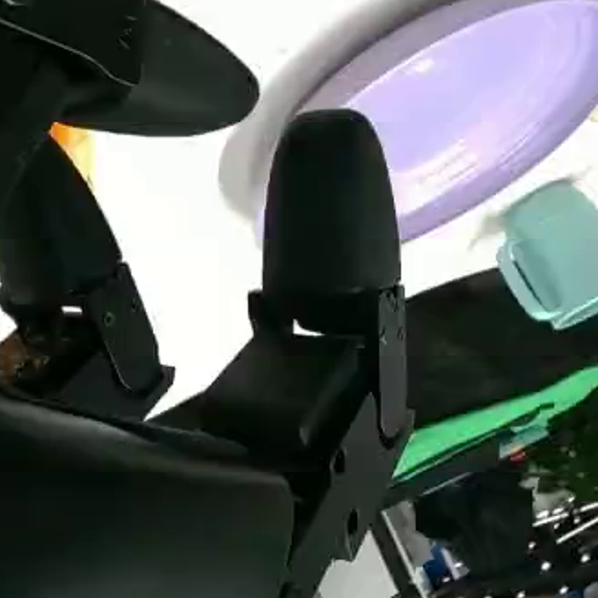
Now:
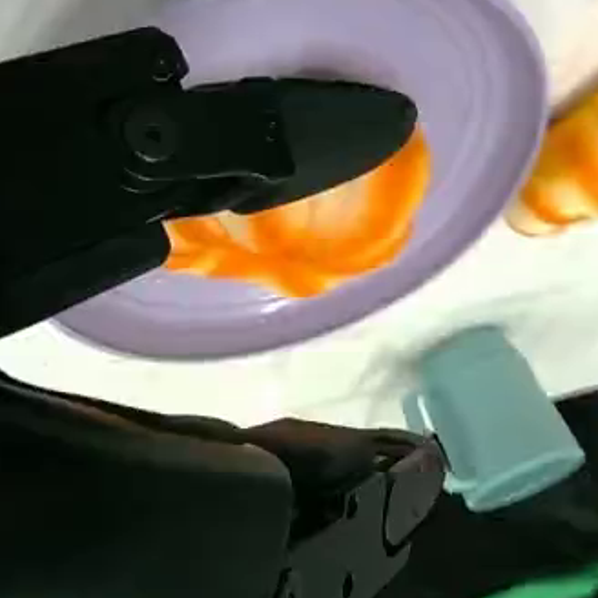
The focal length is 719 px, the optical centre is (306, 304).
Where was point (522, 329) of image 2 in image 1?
[588, 176]
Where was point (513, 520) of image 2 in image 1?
hidden
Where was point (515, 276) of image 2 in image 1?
[585, 141]
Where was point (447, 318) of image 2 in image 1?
[528, 182]
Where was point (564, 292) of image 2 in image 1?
out of view
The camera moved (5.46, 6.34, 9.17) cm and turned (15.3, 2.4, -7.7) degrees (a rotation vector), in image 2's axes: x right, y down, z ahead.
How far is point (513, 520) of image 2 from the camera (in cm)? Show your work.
Same point in image 1: hidden, so can't triangulate
Estimated depth ~ 93.8 cm
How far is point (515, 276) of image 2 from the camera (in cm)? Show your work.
Same point in image 1: (585, 141)
Lens distortion: small
Corrected for the turn = (585, 141) rotated by (-15.3, -2.4, 7.7) degrees = (552, 372)
Disparity in y = 372 - 276 = 96 px
Pixels from centre = 372 - 304 = 68 px
Depth = (focal length * move down - pixels from centre * move ahead) / disparity = (719 * 6.34 - 68 * 9.17) / 96 = (4558.46 - 623.56) / 96 = 3934.9 / 96 = 41.0 cm
